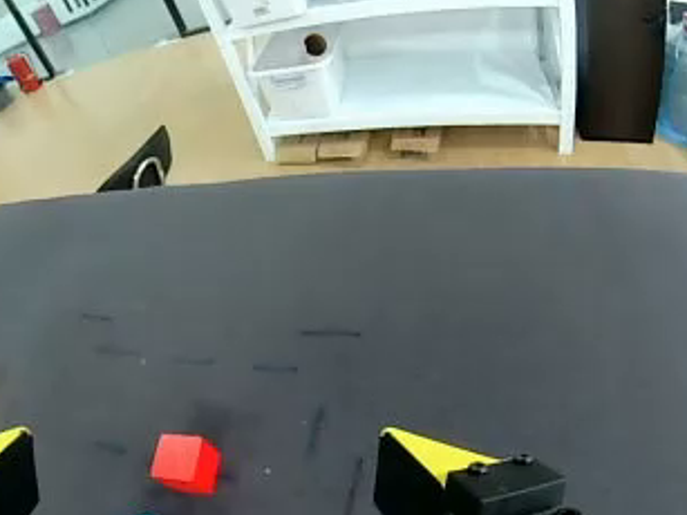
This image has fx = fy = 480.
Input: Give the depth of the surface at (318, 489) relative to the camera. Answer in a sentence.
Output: Seen from the camera, the surface at (318, 489) lies at a depth of 10.2 in.
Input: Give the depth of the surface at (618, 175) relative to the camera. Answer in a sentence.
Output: Seen from the camera, the surface at (618, 175) lies at a depth of 15.3 in.
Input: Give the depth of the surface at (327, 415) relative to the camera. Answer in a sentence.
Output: Seen from the camera, the surface at (327, 415) lies at a depth of 11.5 in.
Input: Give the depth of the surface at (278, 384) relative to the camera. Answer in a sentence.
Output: Seen from the camera, the surface at (278, 384) lies at a depth of 12.4 in.
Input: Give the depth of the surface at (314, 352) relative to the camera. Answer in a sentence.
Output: Seen from the camera, the surface at (314, 352) lies at a depth of 12.9 in.
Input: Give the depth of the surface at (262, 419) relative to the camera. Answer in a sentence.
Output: Seen from the camera, the surface at (262, 419) lies at a depth of 11.6 in.
